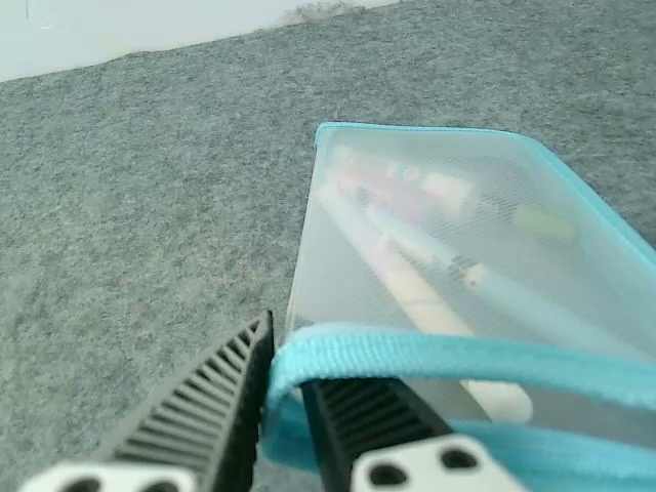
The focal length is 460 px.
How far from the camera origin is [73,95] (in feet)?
1.142

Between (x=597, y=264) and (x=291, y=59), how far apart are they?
0.804ft

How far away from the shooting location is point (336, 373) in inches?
3.85

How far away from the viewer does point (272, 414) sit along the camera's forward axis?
11.0cm

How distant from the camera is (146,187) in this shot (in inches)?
10.89

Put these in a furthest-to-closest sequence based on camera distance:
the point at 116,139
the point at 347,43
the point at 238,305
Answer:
the point at 347,43 > the point at 116,139 > the point at 238,305

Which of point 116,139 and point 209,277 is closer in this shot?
point 209,277

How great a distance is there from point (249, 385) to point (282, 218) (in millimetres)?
155

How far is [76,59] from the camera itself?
14.50 inches

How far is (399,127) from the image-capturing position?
0.269 meters

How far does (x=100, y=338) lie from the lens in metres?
0.217

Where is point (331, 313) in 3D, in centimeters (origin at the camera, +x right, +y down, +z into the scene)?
(0.2, 2.8, 19.6)

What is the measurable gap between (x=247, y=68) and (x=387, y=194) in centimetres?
17.5

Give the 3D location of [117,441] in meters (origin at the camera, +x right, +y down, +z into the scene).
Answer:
(-0.036, 0.033, 0.079)

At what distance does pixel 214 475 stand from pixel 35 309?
0.674 ft

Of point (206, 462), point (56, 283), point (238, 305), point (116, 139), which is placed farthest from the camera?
point (116, 139)

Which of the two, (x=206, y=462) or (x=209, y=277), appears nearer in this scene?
(x=206, y=462)

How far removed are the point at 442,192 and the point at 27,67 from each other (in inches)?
13.63

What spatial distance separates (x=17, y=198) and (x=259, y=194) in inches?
6.08

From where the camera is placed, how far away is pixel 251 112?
30.7 centimetres

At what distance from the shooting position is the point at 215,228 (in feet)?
0.819

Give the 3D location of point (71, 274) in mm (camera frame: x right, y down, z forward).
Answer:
(-134, 14, 244)

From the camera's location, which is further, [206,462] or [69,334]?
[69,334]
